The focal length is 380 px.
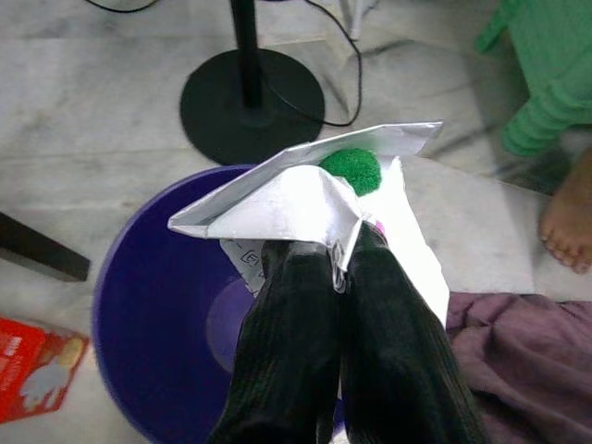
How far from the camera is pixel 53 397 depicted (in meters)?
0.527

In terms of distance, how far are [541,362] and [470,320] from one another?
0.137m

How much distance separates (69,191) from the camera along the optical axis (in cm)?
67.3

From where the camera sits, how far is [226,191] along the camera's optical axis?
94mm

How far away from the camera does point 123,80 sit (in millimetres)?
773

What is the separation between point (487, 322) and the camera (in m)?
0.597

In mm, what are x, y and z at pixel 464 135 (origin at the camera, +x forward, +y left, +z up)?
(776, -351, 175)

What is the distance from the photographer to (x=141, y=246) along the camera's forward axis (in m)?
0.367

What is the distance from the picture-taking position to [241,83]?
0.687m

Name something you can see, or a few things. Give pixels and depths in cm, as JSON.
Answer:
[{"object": "crumpled white paper wrapper", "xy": [297, 200], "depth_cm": 8.4}]

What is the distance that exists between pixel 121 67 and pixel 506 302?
861mm

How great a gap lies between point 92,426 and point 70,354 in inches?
4.46

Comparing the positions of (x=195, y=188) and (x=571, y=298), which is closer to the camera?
(x=195, y=188)

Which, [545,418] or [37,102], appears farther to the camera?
[37,102]

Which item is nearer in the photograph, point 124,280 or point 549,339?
point 124,280

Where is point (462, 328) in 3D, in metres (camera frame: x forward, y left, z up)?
(0.607, -0.271, -0.176)

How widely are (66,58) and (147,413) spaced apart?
784 mm

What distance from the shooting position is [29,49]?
79.4cm
